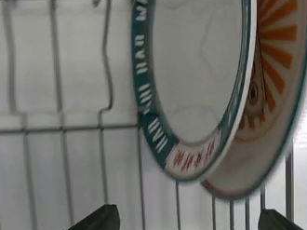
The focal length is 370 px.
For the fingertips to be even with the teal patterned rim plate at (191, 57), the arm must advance 0.119 meters.
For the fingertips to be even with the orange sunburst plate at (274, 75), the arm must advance 0.052 meters.
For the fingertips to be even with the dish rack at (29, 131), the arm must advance 0.143 meters.
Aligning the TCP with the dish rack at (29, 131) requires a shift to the left.
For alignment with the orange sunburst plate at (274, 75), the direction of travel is right.
